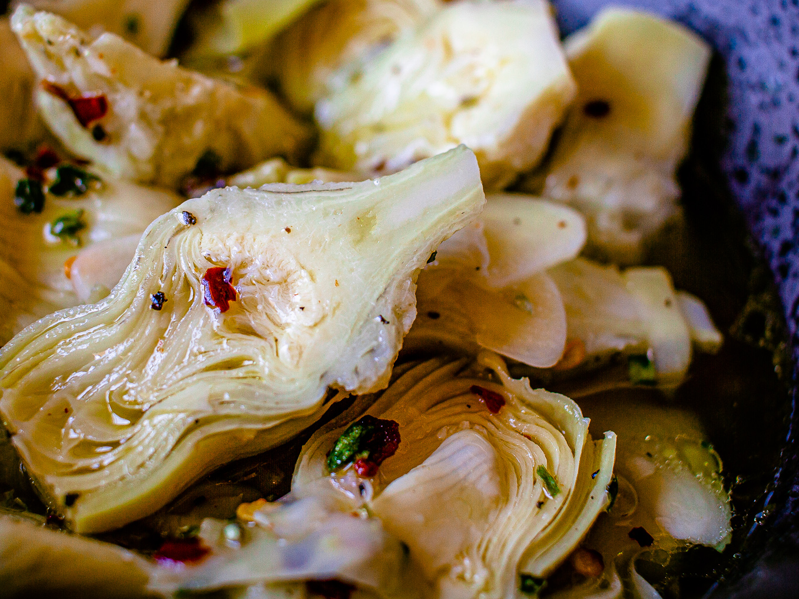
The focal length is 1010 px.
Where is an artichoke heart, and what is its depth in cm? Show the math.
Location: (222, 336)
Edges: (23, 459), (476, 174)
Size in the image = sqrt((476 - 23)^2 + (459 - 174)^2) = 535 px
Physical size ≈ 5.0 cm
Distance from the camera = focal length * physical size / size in the image = 1010 * 5.0 / 535 = 9.4 cm
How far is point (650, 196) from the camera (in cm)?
13.2
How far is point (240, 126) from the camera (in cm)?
12.6
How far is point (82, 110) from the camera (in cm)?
11.5
